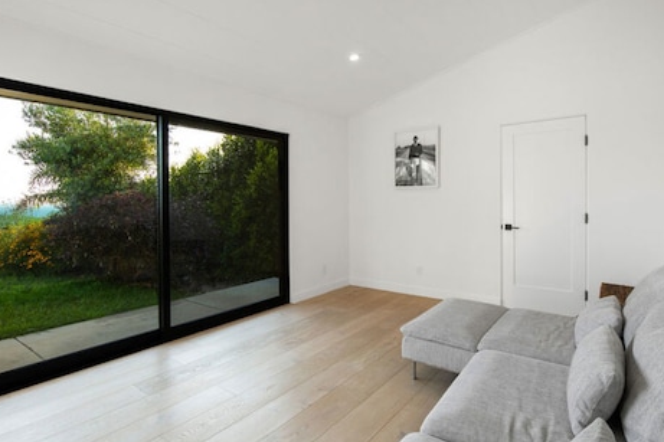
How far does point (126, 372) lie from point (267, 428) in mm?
1347

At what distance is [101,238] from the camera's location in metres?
3.15

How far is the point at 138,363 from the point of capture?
10.0 ft

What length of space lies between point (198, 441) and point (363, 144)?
427 cm

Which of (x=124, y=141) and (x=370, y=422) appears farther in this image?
(x=124, y=141)

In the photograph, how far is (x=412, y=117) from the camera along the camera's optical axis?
5.07 m

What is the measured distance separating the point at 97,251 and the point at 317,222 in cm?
271

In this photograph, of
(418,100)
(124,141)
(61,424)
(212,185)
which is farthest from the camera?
(418,100)

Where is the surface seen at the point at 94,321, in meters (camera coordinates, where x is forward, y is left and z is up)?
(3.30, 2.05, -0.86)

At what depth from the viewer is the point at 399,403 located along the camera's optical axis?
2.53 meters

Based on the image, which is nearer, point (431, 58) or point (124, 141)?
point (124, 141)

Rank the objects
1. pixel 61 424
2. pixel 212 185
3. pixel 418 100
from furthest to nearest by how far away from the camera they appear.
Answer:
1. pixel 418 100
2. pixel 212 185
3. pixel 61 424

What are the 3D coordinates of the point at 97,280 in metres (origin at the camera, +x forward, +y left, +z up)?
(3.20, 1.97, -0.49)

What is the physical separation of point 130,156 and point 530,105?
4066 mm

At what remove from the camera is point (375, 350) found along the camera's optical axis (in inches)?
132

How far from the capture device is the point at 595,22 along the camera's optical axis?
393cm

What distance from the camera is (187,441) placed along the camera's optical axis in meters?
2.11

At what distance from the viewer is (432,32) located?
3.79 meters

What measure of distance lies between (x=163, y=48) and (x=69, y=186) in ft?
4.34

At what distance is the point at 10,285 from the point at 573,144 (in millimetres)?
5118

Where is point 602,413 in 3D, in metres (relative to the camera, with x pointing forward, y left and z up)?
(1.44, -0.94, -0.67)

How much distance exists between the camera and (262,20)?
3035 millimetres

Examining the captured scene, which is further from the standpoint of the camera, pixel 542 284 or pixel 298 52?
pixel 542 284
